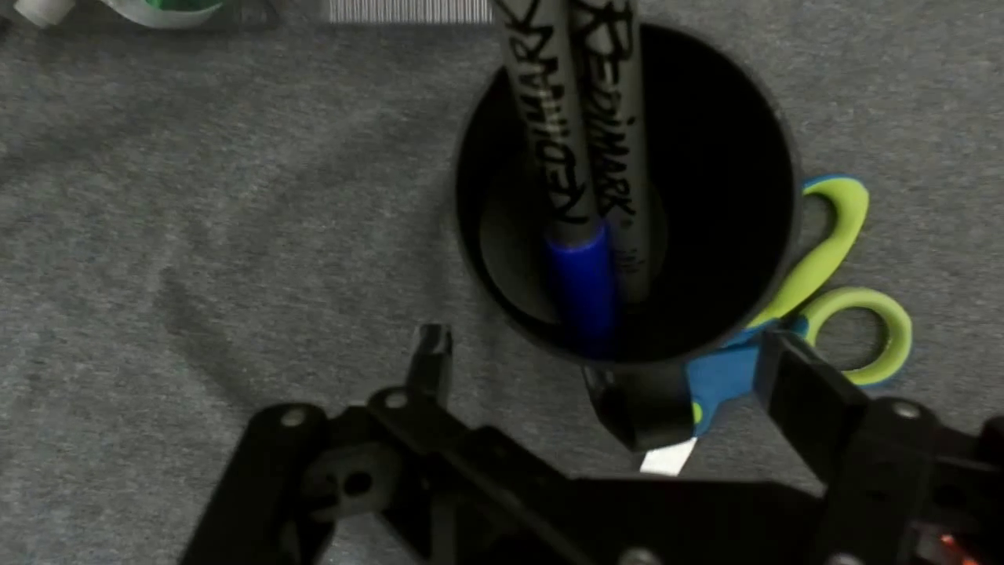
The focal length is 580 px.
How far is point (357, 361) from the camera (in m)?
0.232
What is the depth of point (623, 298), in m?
0.192
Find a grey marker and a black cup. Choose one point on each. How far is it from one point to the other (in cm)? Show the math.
Grey marker: at (612, 56), depth ≈ 12.8 cm
Black cup: at (723, 238), depth ≈ 16.7 cm
Offset across the image ≈ 5.5 cm
Depth offset = 16.7 - 12.8 = 3.9 cm
Distance = √(offset across the image² + depth offset²) = √(5.5² + 3.9²) = 6.7 cm
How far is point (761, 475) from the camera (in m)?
0.236
